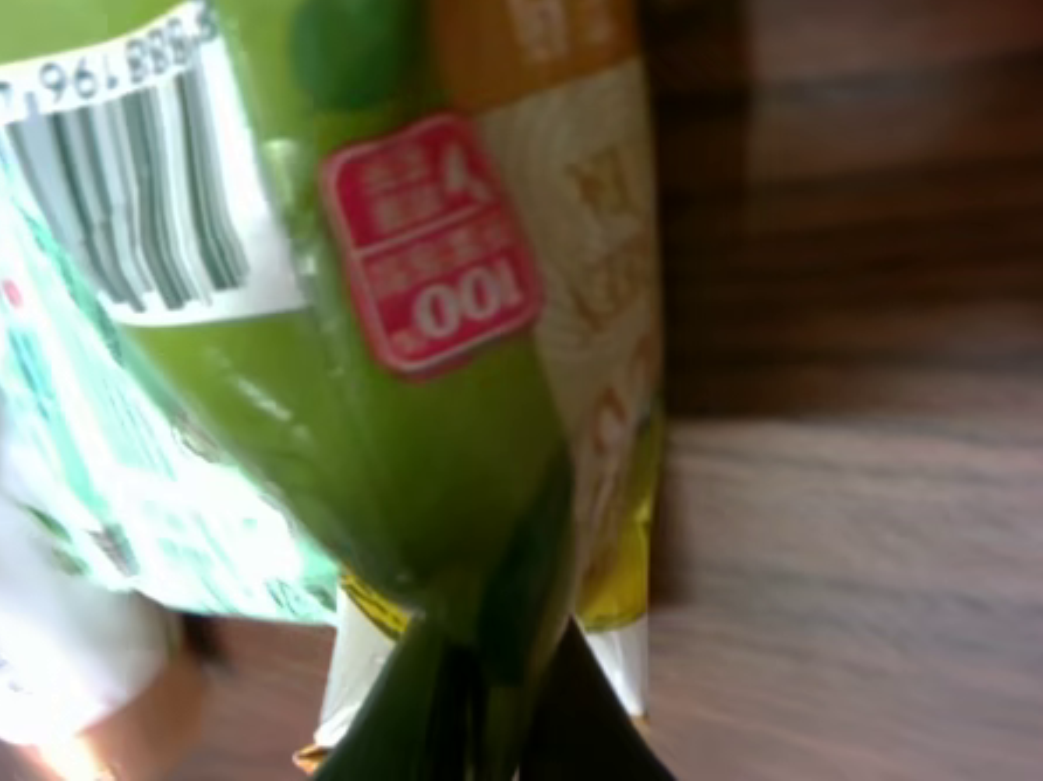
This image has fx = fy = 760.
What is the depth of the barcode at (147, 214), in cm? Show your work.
Actual size ~ 2.5 cm
Edge pixels: (87, 48), (186, 320)
Size in the image = sqrt((186 - 87)**2 + (320 - 48)**2) = 289 px
Distance from the camera = focal length * actual size / size in the image = 760 * 2.5 / 289 = 6.6 cm
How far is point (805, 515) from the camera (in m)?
0.104
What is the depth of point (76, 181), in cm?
7.0
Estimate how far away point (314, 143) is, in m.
0.062
